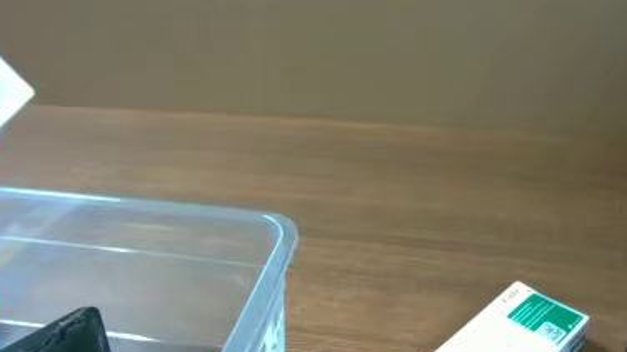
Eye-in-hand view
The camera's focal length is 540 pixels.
Question: Camera view: the container seen at (177, 266) left or right of the gripper?
Answer: left

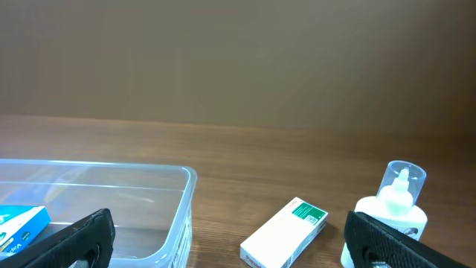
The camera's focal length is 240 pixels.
Question: Camera view: the container seen at (144, 192) left or right of the gripper?
Answer: left

